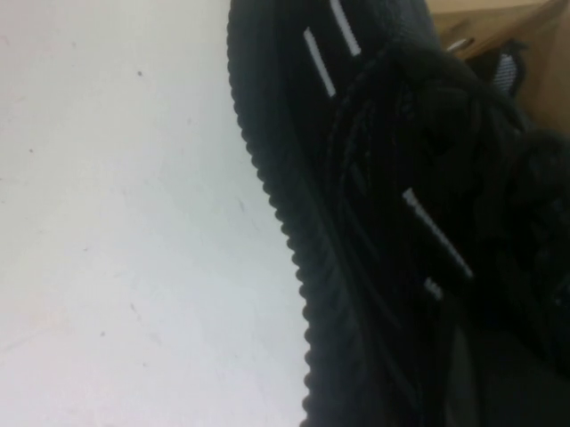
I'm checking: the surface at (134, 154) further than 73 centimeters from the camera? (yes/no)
no
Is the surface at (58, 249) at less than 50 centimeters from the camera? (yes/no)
yes
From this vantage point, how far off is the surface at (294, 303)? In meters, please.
approximately 0.403 meters
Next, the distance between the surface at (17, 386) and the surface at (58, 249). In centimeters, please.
approximately 8.2 centimeters
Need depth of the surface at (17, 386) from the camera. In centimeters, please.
approximately 30.7 centimeters
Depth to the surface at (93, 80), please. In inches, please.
approximately 14.6 inches
